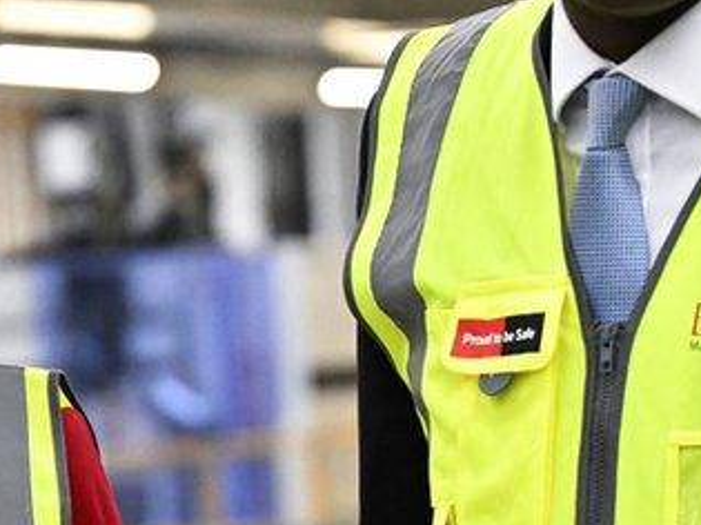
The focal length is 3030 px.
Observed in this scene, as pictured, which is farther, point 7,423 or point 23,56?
point 23,56

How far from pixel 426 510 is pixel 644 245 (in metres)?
0.38

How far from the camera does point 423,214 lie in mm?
2580

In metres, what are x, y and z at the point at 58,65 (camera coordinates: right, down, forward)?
(-1.88, -1.27, 19.50)

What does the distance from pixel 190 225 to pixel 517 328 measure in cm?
2154

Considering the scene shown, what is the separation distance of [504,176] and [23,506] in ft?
1.91

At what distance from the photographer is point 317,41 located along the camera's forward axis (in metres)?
23.0

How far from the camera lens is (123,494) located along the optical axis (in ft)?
66.1

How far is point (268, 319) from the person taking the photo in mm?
21752

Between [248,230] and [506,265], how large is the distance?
32.4 metres

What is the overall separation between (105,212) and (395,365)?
877 inches

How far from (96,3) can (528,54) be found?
13797 mm

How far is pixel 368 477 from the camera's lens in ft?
8.70

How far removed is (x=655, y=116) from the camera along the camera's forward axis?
2419 millimetres

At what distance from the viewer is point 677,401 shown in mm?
2318

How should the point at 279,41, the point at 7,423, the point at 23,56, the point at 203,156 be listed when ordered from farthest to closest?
the point at 203,156, the point at 279,41, the point at 23,56, the point at 7,423

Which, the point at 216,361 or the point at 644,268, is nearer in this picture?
the point at 644,268

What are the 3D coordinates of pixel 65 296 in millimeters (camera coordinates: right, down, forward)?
(-1961, 237, 20856)

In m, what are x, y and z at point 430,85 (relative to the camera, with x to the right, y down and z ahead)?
(0.07, -0.16, 2.68)

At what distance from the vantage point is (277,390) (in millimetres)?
22070

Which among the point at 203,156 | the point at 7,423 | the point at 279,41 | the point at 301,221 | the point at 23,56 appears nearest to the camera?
the point at 7,423

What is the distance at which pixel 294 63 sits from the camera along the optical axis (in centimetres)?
2627

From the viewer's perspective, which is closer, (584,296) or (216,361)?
(584,296)
